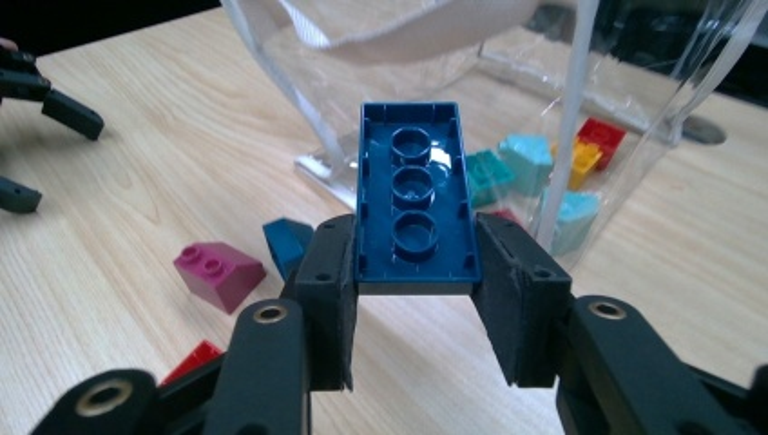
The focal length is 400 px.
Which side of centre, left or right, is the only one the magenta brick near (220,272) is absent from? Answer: Right
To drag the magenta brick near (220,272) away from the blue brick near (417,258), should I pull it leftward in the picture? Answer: Yes
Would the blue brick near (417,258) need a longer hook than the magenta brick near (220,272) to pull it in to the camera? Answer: No
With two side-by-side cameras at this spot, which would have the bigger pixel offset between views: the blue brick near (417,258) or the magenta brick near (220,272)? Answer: The blue brick
